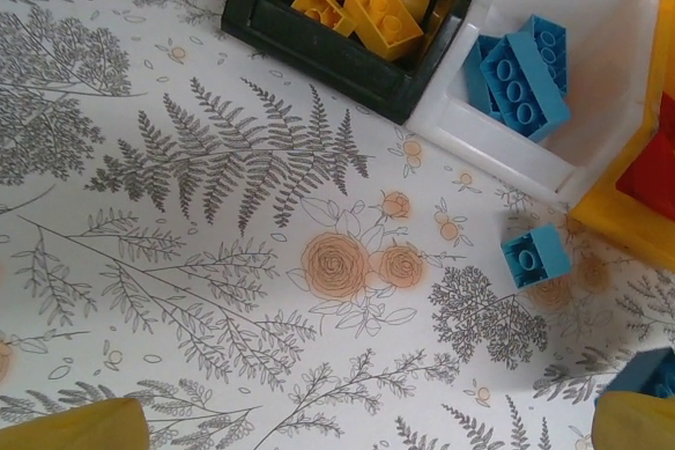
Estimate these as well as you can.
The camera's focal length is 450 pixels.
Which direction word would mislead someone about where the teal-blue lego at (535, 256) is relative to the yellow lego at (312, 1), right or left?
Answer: Left.
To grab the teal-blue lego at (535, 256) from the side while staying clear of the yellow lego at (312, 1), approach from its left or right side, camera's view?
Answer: Right.
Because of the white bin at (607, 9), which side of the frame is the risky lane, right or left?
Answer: Right.
